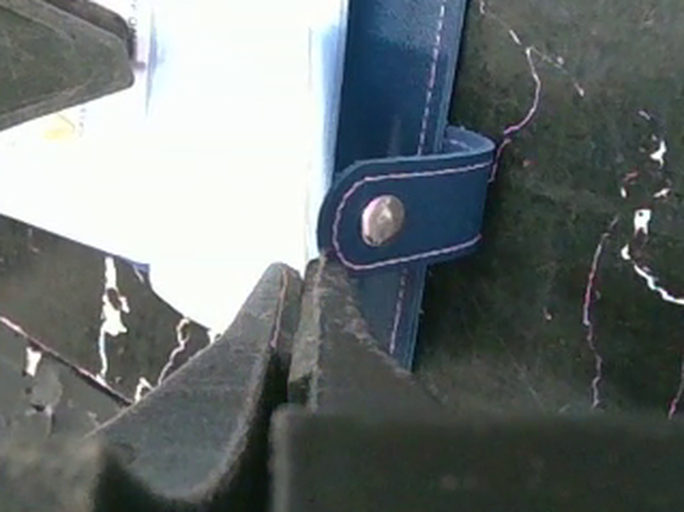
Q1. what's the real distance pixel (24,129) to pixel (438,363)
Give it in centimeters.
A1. 13.8 centimeters.

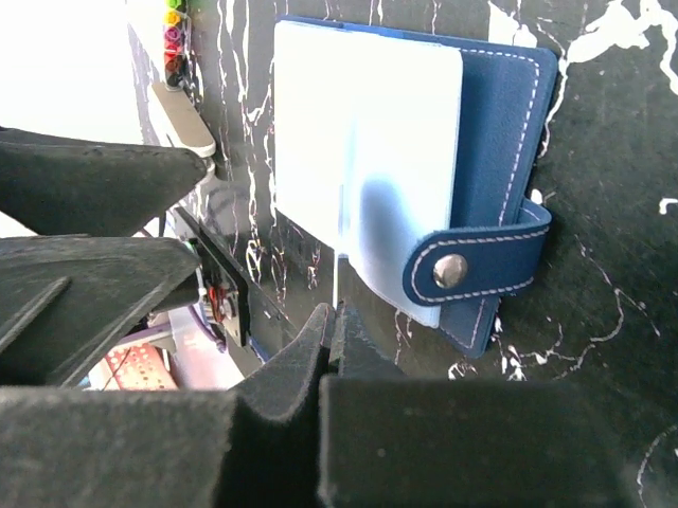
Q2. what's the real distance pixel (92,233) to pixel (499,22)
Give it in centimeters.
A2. 17.8 centimeters.

